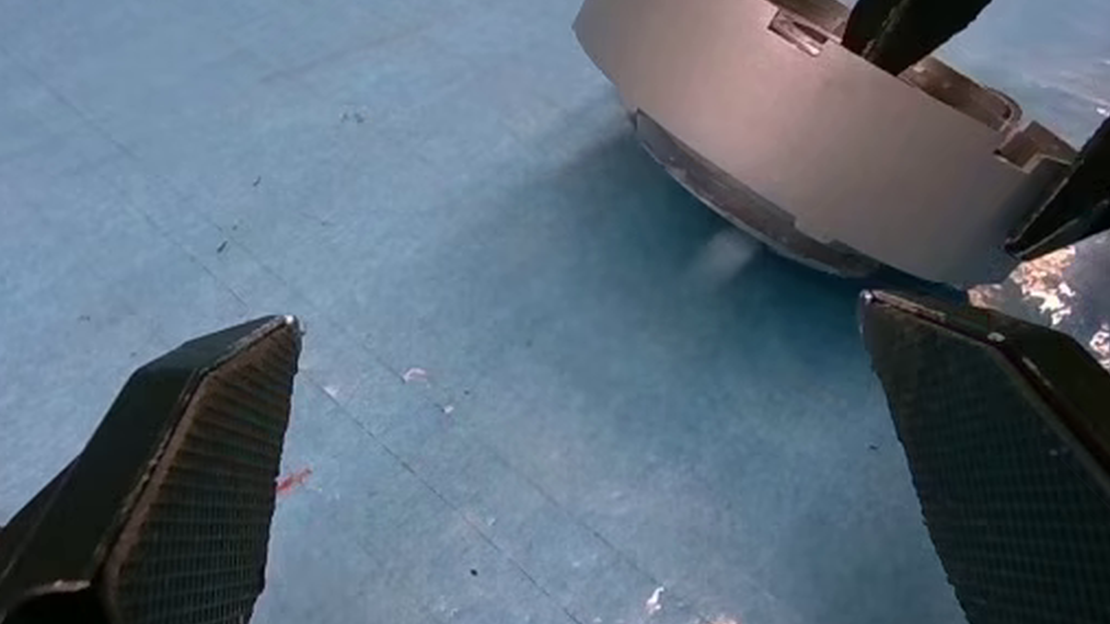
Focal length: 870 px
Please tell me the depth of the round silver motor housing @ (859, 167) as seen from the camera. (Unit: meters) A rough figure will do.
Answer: That's 0.13 m.
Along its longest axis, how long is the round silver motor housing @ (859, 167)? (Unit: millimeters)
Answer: I'd say 81 mm.
